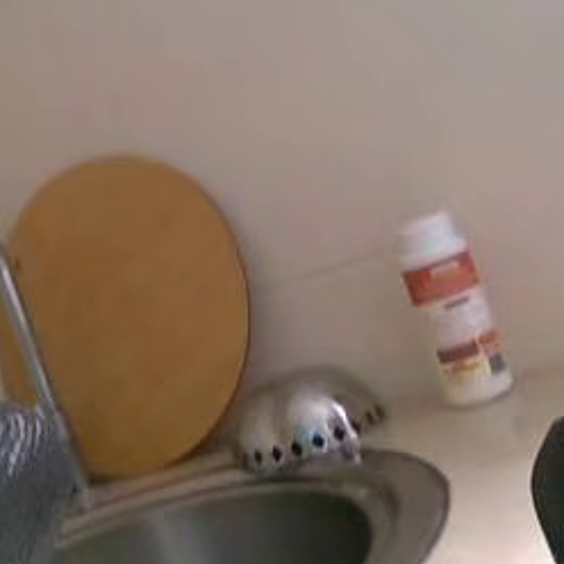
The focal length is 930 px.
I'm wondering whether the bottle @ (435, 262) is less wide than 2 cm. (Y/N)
N
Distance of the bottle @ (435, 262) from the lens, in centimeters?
From the lens, the bottle @ (435, 262) is about 63 cm away.
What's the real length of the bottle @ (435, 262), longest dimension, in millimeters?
Lengthwise, the bottle @ (435, 262) comes in at around 133 mm.
